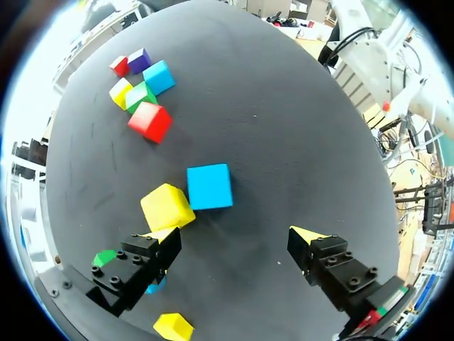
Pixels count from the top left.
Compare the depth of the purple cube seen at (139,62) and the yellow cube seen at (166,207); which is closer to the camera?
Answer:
yellow cube
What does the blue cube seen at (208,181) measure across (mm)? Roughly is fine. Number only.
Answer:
31
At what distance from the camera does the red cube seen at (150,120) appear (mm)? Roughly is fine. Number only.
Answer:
115
